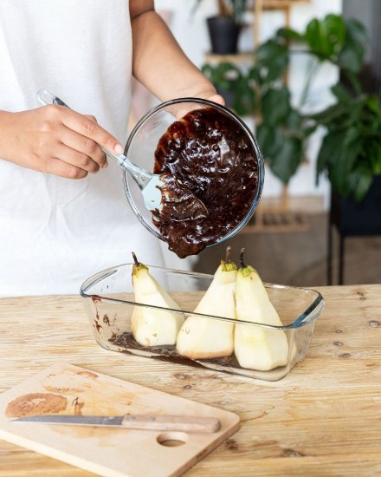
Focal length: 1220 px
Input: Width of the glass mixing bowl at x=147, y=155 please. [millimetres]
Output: Approximately 167mm.
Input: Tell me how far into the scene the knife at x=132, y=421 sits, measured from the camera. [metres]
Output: Approximately 1.219m.
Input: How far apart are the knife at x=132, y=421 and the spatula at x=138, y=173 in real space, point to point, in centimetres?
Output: Approximately 33.2cm.
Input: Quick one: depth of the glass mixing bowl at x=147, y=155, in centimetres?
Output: Approximately 145.3cm.
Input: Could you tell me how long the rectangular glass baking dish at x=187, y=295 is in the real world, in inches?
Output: Approximately 10.6in.
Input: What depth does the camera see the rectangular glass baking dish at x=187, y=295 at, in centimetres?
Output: Approximately 150.3cm.
